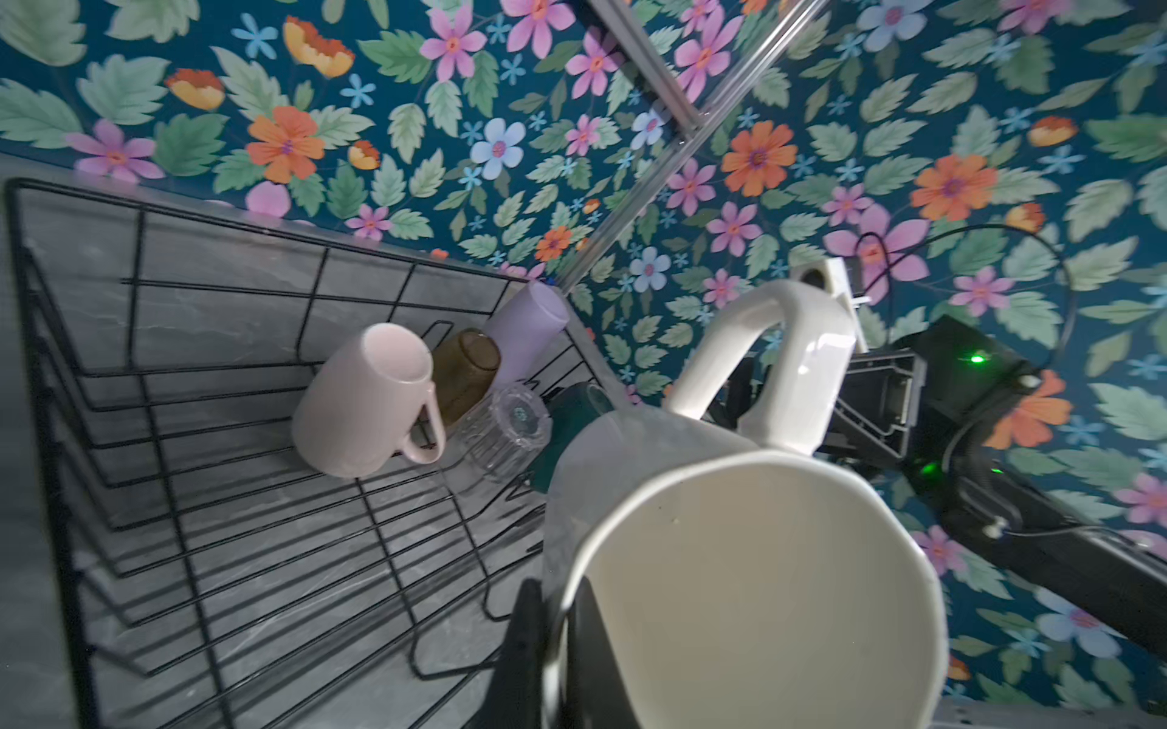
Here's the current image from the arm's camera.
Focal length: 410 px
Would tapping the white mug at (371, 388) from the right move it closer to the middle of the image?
no
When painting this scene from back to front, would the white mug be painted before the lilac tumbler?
no
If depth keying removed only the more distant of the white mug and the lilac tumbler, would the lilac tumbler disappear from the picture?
yes
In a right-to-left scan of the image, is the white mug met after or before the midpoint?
after
